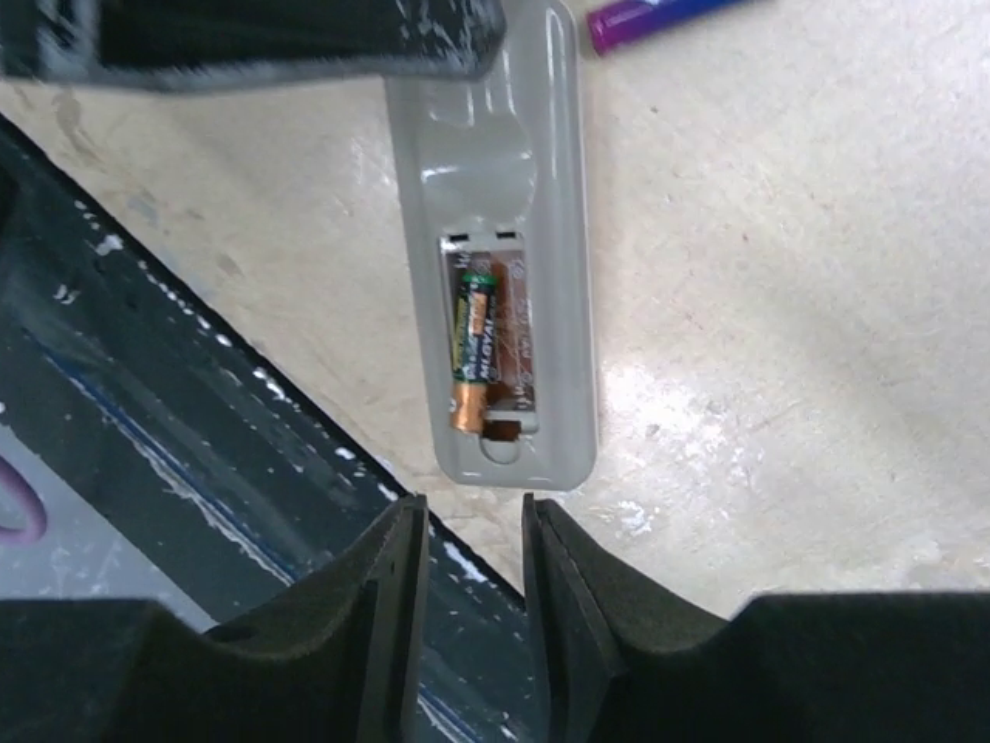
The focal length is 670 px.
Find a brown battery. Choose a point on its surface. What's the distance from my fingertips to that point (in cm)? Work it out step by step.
Where the fingertips would meet: pixel (475, 500), depth ≈ 14.8 cm
Brown battery: pixel (474, 310), depth ≈ 17.9 cm
Ahead = object depth − fingertip depth = 17.9 − 14.8 = 3.1 cm
Right of the fingertips ≈ -0.1 cm
Down from the fingertips ≈ -4.5 cm
Straight-line distance = √(ahead² + right² + down²) = √(3.1² + (-0.1)² + (-4.5)²) = 5.5 cm
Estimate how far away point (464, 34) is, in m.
0.123
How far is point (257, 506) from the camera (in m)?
0.255
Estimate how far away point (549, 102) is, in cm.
16.1
